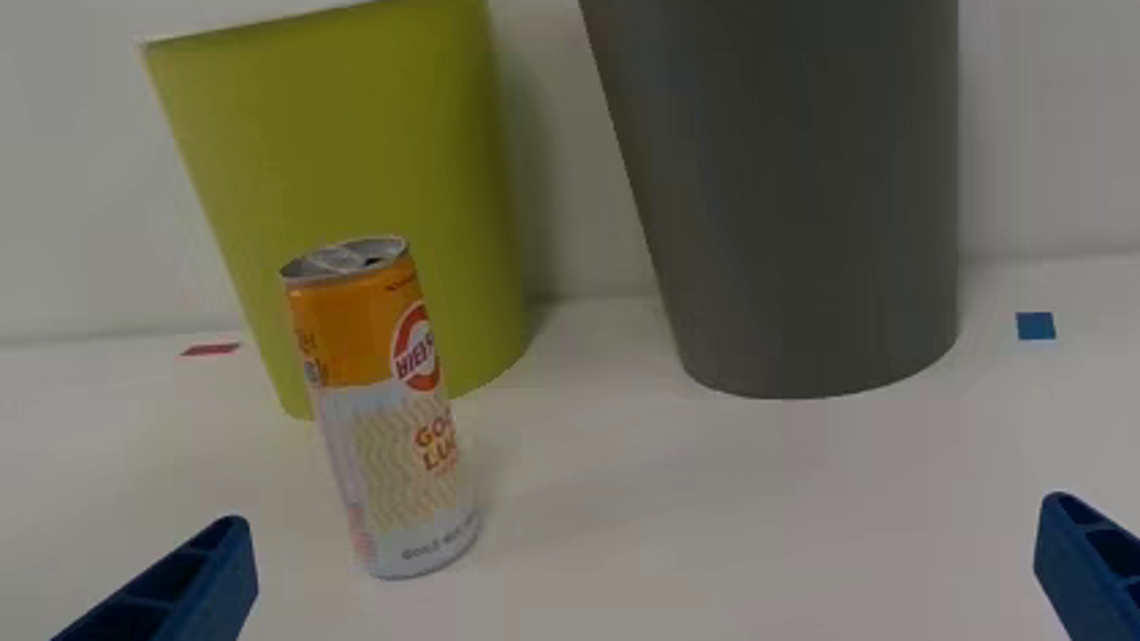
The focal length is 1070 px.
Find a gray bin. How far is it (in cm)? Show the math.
Position in the image: (791, 161)
Edges: (631, 187), (959, 138)
Apparent size = sqrt((959 - 631)^2 + (187 - 138)^2) = 332 px
True size ≈ 16.7 cm
Distance = focal length * true size / apparent size = 1070 * 16.7 / 332 = 53.8 cm
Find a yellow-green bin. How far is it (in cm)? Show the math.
Position in the image: (340, 172)
Edges: (215, 237), (508, 179)
Apparent size = sqrt((508 - 215)^2 + (237 - 179)^2) = 299 px
True size ≈ 16.7 cm
Distance = focal length * true size / apparent size = 1070 * 16.7 / 299 = 59.8 cm
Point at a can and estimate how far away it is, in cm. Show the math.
Position in the image: (386, 444)
Edges: (341, 243), (424, 575)
Apparent size = sqrt((424 - 341)^2 + (575 - 243)^2) = 342 px
True size ≈ 14.1 cm
Distance = focal length * true size / apparent size = 1070 * 14.1 / 342 = 44.1 cm
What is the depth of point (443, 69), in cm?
56.8
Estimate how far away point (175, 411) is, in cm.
67.1
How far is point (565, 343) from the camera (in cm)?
67.2
